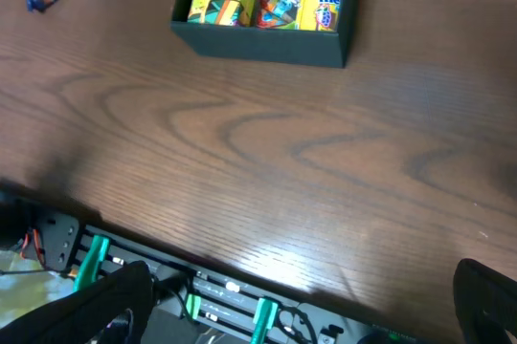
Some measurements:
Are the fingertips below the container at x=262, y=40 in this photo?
Yes

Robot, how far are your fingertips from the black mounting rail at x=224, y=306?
Roughly 30 cm

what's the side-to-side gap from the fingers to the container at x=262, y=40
4 cm left

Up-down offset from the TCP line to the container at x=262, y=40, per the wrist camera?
6 cm up

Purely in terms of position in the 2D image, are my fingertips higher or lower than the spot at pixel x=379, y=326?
Higher

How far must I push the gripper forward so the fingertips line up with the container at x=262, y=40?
Roughly 31 cm

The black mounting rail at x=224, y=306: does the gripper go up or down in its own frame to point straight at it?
Down

